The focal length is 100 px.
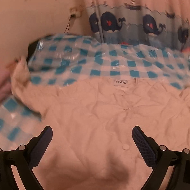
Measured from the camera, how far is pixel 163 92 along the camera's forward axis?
0.32m

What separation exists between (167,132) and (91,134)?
195mm

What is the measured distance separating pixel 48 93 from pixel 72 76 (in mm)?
189

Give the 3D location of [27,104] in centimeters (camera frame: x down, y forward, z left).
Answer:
(2.9, 27.5, 22.6)

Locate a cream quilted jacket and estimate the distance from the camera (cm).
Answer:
(100,116), 25.8 cm

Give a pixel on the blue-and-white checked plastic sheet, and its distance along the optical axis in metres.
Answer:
[108, 65], 0.600 metres

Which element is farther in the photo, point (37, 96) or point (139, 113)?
point (37, 96)

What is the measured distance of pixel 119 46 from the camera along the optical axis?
2.215 feet

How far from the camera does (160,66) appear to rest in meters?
0.52

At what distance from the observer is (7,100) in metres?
0.30

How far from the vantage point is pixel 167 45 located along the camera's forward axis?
29.64 inches

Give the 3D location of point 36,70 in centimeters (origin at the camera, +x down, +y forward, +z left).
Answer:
(-15.5, 51.7, 35.8)

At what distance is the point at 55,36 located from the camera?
598 mm

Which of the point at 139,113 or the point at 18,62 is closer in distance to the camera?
the point at 139,113

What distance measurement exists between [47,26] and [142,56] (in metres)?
1.00

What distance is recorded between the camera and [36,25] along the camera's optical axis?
2.162 ft

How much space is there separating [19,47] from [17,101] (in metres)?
0.55

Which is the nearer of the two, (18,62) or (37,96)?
(37,96)

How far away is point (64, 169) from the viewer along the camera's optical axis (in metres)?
0.15
